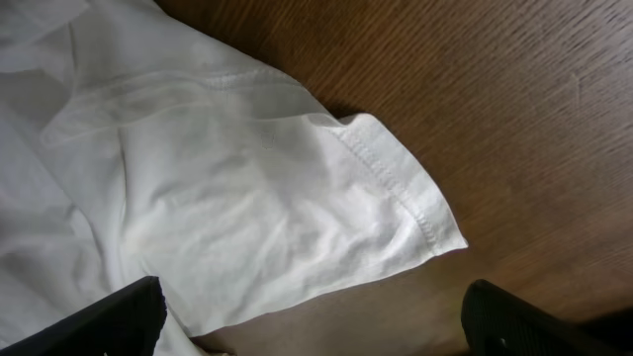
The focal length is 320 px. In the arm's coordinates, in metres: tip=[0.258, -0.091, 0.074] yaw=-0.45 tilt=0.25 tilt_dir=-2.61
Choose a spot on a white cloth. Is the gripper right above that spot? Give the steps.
White cloth: pixel (188, 177)
Going straight down, the gripper lands at: (337, 150)
Gap right in the picture ≈ -0.084 m
Gap up in the picture ≈ -0.024 m
Picture right, in the arm's axes = (cos(yaw), sin(yaw)) = (cos(-0.45), sin(-0.45)) = (0.900, -0.435)
Picture up, in the arm's axes = (-sin(yaw), cos(yaw)) = (0.435, 0.900)
Move = gap right · picture right + gap up · picture up = -0.084 · (0.900, -0.435) + (-0.024) · (0.435, 0.900) = (-0.086, 0.015) m
Goal = tip + move = (0.258, -0.091) + (-0.086, 0.015) = (0.172, -0.076) m
Length of the move = √((-0.086)² + 0.015²) = 0.087 m
Lined up (within 0.02 m)? 0.087 ≥ 0.02, so no
